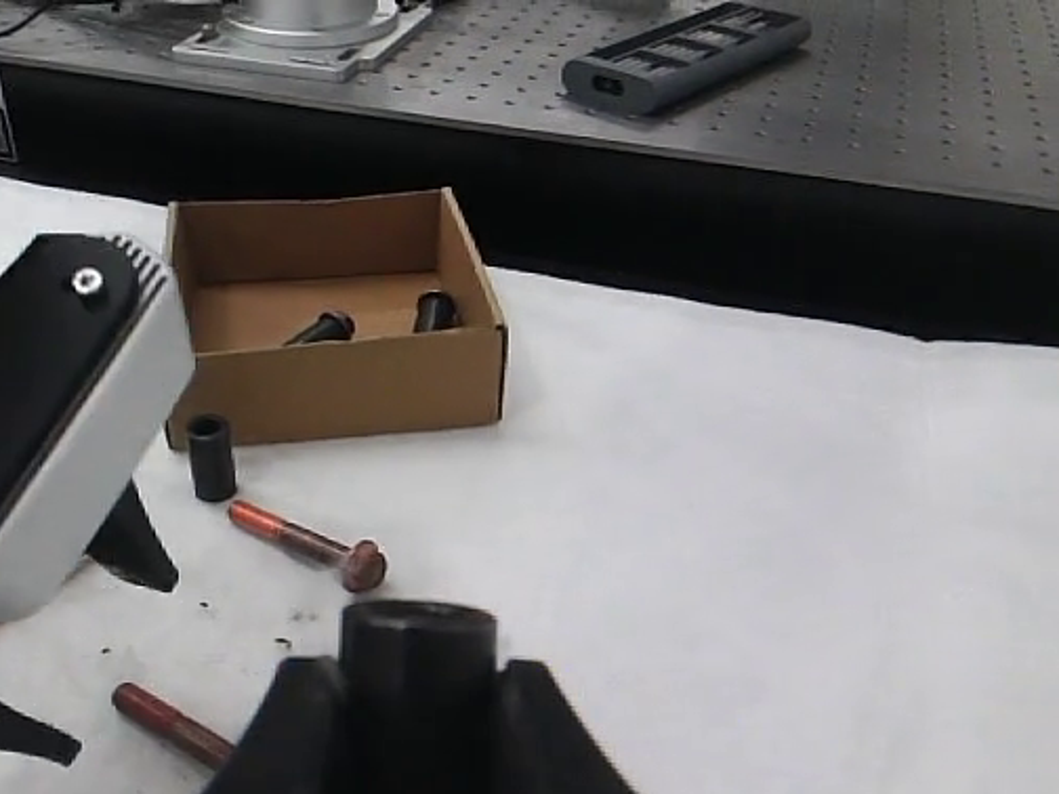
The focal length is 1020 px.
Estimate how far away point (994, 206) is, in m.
0.563
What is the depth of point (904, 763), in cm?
33.0
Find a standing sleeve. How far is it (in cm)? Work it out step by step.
Position in the image: (213, 452)
Opposite edges: (205, 414), (216, 502)
Size in pixels = √((216 − 205)² + (502 − 414)²) = 89 px
Real size ≈ 3.6 cm
Distance from the camera = focal length × real size ÷ size in pixels = 1020 × 3.6 ÷ 89 = 41.3 cm
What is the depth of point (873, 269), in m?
0.604
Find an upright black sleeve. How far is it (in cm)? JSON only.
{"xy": [414, 778], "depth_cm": 11.2}
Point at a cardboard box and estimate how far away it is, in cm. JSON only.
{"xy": [339, 389], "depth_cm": 44.3}
